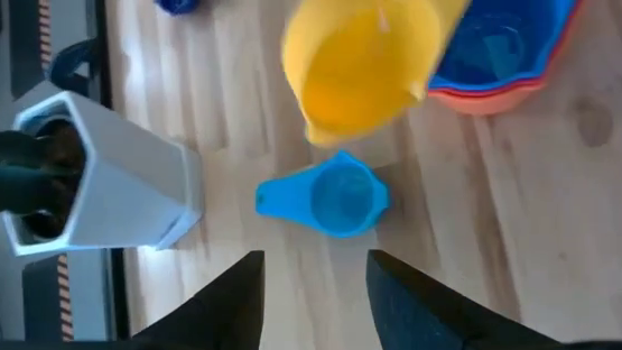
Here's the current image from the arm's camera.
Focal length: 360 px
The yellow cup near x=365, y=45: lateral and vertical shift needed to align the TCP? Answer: right 2.5 cm, up 6.7 cm
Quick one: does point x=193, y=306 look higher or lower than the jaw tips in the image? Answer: lower
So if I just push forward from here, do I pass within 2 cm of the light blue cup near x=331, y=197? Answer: no
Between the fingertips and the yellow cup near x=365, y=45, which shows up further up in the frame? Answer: the yellow cup near x=365, y=45
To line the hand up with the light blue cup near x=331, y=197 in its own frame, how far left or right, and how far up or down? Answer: right 2.6 cm, down 4.3 cm
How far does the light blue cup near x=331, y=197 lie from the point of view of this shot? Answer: 30.5 cm
